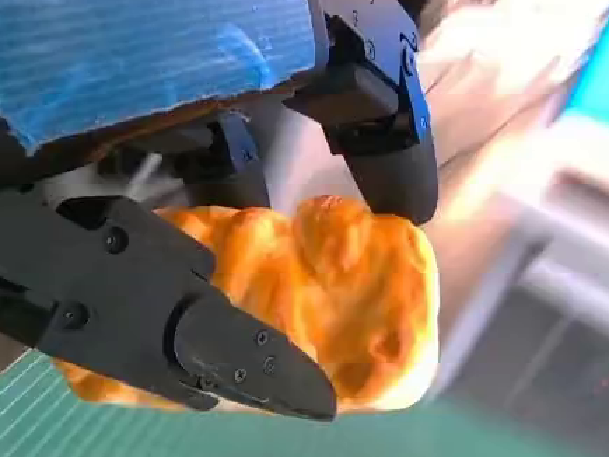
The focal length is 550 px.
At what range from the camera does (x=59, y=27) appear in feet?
0.180

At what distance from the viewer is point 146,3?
6.0cm

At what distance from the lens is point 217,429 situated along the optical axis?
0.348m

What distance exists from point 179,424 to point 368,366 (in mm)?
247

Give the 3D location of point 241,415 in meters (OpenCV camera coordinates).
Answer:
(-0.041, 0.124, 0.365)

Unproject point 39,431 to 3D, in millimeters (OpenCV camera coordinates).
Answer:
(-146, 112, 307)

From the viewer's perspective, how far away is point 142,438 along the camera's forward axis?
325 mm

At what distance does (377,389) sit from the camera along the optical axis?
0.133 meters

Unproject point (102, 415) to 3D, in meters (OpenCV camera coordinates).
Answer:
(-0.119, 0.111, 0.329)

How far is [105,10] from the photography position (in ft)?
0.189

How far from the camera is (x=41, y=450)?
0.297m

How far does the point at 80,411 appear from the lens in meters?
0.326

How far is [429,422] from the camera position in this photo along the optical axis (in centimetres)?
42.2
